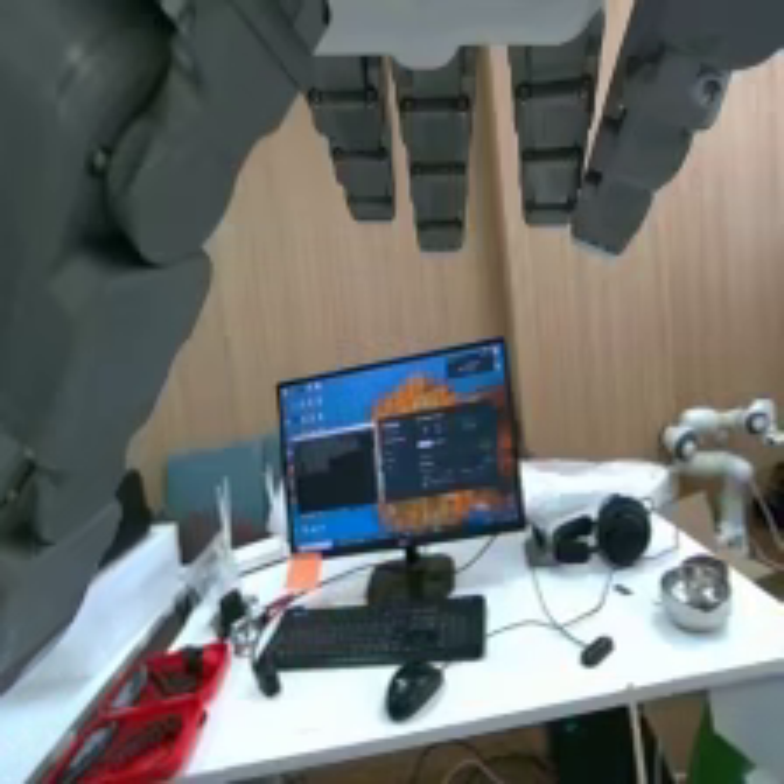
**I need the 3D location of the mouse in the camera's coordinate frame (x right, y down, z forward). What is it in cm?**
[2.8, 35.6, 76.8]

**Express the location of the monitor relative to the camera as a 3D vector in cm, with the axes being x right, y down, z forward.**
[2.4, 10.9, 110.1]

